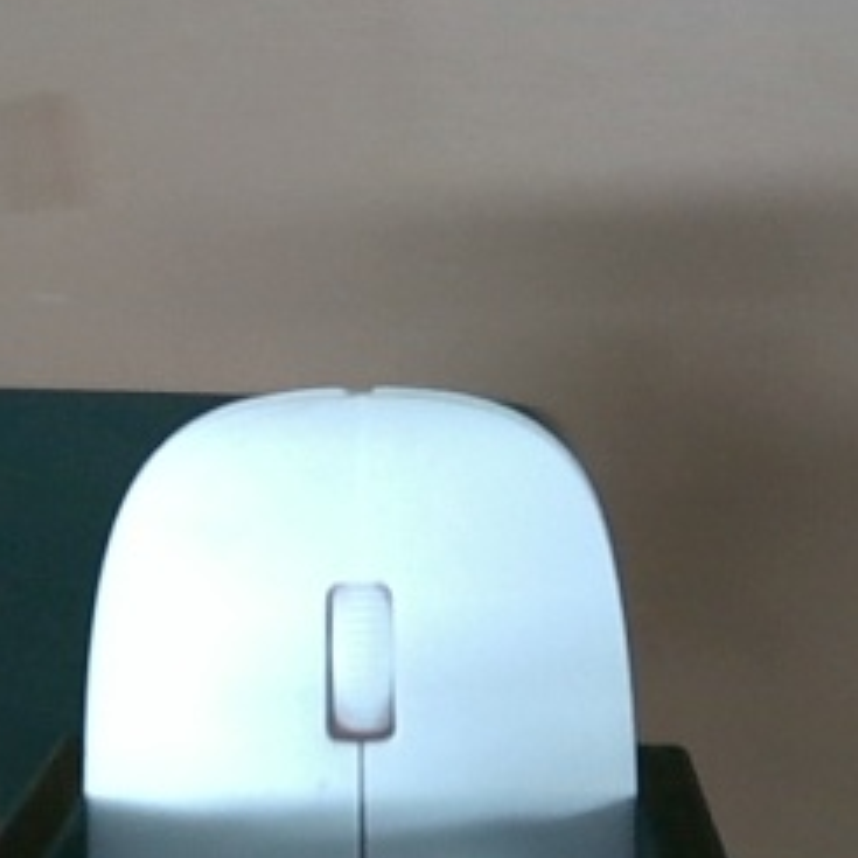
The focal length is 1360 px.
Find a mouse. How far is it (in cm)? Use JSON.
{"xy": [362, 754], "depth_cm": 13.8}
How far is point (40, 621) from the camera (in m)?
0.373
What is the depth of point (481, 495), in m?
0.146
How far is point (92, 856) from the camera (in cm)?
13.7
